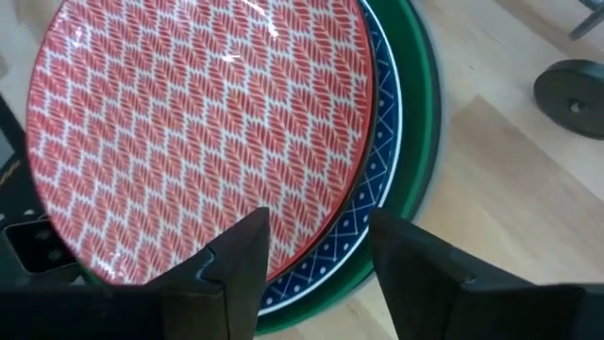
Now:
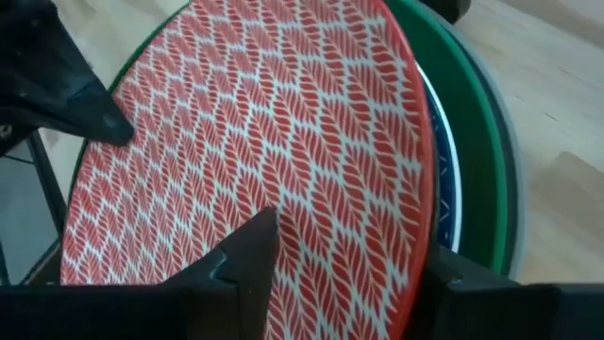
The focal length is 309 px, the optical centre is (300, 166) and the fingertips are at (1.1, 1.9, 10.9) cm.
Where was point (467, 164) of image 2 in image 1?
[407, 100]
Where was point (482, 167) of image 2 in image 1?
[417, 102]
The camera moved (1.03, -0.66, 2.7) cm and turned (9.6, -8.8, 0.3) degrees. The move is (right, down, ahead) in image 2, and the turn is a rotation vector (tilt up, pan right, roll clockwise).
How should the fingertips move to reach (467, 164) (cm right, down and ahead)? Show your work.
In image 1: (407, 100)
Lens distortion: small, but the point shifts too little to triangulate reliably
Estimated depth: about 11.0 cm
Right of the camera = (x - centre x) * depth / focal length = (467 - 300) * 11.0 / 309 = 5.9 cm
Down from the camera = (y - centre y) * depth / focal length = (164 - 166) * 11.0 / 309 = -0.1 cm
Offset = (right, down, depth) - fingertips = (5.9, -0.1, 11.0) - (1.1, 1.9, 10.9) = (4.8, -2.0, 0.1) cm
Is that point where the fingertips would close? maybe
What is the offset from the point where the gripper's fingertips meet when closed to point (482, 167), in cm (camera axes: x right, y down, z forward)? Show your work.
In image 1: (417, 102)
Lens distortion: small
Without the rotation = (417, 102) rotated by (-9.6, 8.8, -0.3) degrees = (472, 151)
Shift in y = 151 - 167 = -16 px
Pixels from centre = 151 - 166 = -15 px
Depth = (focal length * move down - pixels from centre * move ahead) / shift = (309 * (-0.66) - (-15) * 2.7) / (-16) = (-203.94 - (-40.5)) / (-16) = -163.44 / (-16) = 10.2 cm
Right of the camera = (x - centre x) * depth / focal length = (482 - 300) * 10.2 / 309 = 6.0 cm
Down from the camera = (y - centre y) * depth / focal length = (167 - 166) * 10.2 / 309 = 0.0 cm
Offset = (right, down, depth) - fingertips = (6.0, 0.0, 10.2) - (1.1, 1.9, 10.9) = (4.9, -1.9, -0.7) cm
Is that point where the fingertips would close? no
